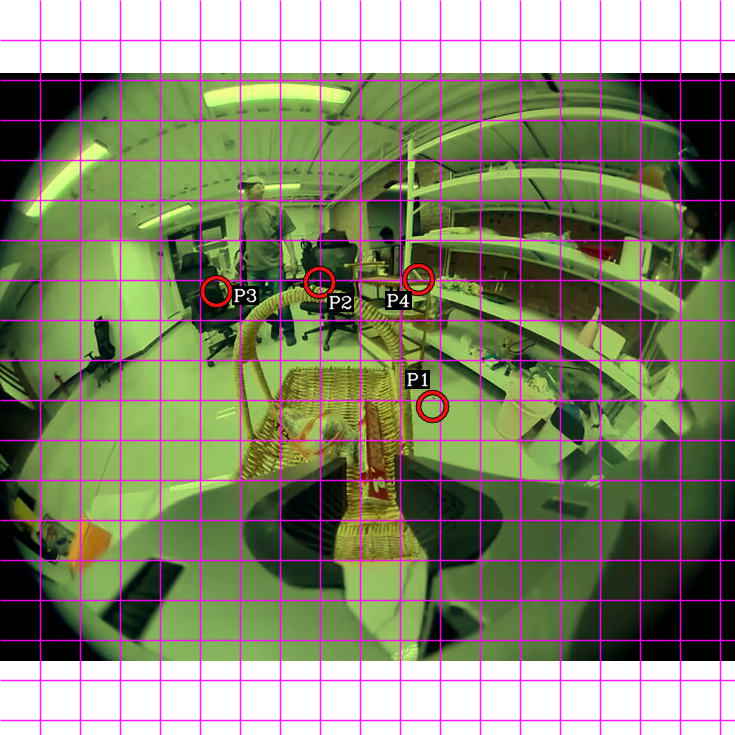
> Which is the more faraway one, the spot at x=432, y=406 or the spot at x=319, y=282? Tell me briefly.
The spot at x=319, y=282 is further away.
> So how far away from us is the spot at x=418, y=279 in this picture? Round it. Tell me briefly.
162 cm or so.
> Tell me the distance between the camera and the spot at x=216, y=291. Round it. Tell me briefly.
It's roughly 147 cm from the lens.
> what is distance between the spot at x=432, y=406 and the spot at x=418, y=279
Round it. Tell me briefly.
Around 130 cm.
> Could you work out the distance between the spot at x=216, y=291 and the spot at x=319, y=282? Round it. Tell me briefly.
122 cm or so.
